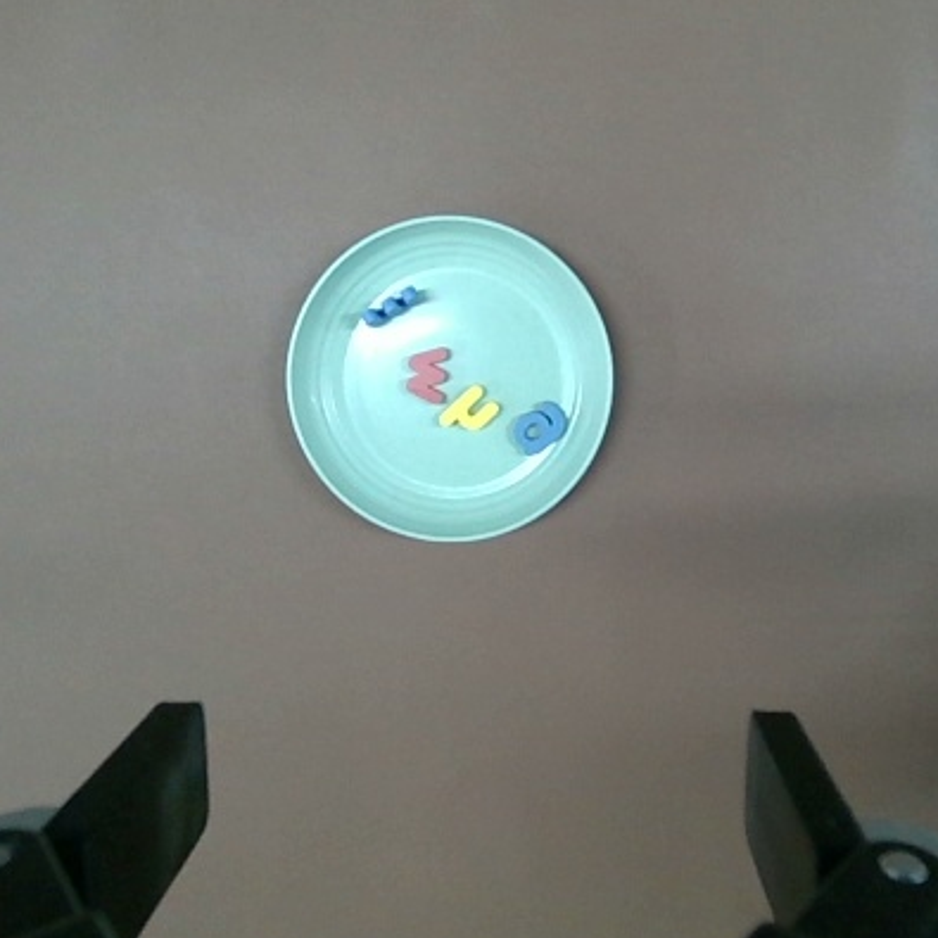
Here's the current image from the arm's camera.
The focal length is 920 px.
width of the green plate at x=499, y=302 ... 19.9 cm
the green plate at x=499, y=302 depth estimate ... 57.8 cm
